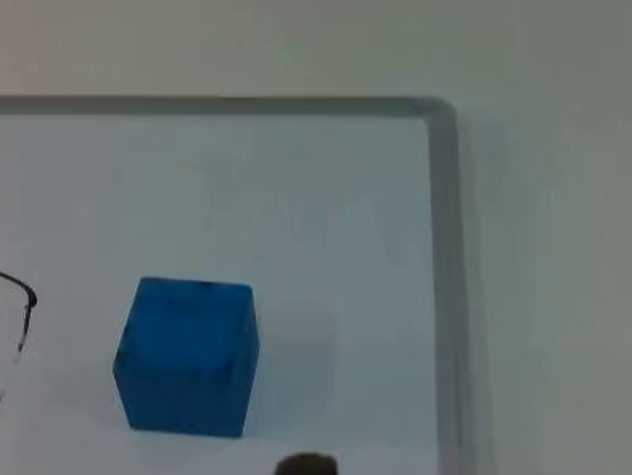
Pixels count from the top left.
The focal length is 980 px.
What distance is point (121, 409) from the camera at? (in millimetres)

456 millimeters

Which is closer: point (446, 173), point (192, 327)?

point (192, 327)

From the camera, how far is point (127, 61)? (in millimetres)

641 millimeters

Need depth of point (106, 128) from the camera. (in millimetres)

592 millimeters

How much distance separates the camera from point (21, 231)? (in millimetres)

537 millimeters

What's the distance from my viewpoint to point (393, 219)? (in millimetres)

531 millimeters

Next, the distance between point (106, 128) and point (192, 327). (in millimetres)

211 millimeters

